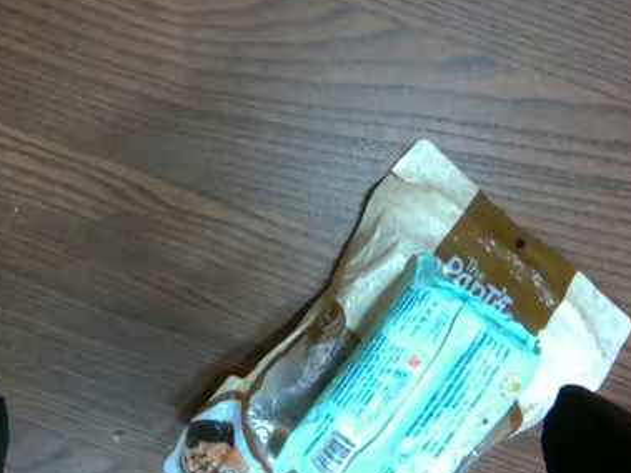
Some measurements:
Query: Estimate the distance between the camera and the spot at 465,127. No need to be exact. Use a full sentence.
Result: In this image, the depth of the spot at 465,127 is roughly 0.31 m.
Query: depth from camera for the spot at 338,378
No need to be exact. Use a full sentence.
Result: The image puts the spot at 338,378 at a depth of 0.26 m.
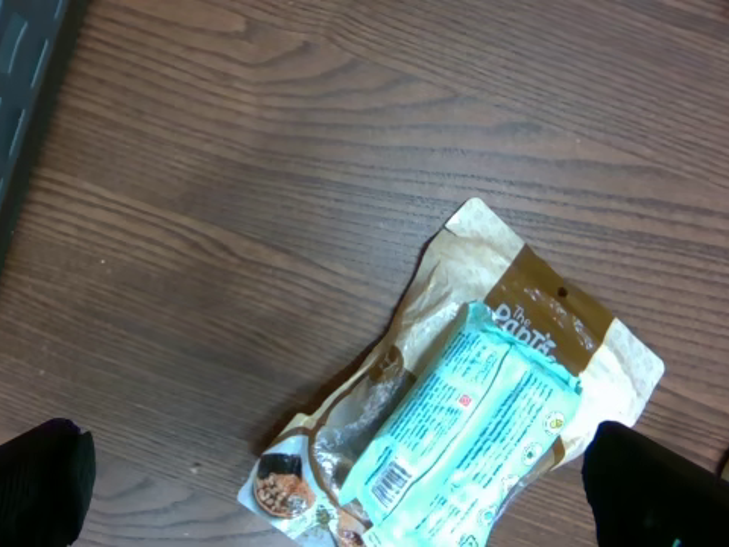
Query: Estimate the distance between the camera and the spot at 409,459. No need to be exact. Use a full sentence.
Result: In this image, the depth of the spot at 409,459 is roughly 0.26 m.
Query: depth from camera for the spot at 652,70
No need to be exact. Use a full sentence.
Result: The image puts the spot at 652,70 at a depth of 0.31 m.
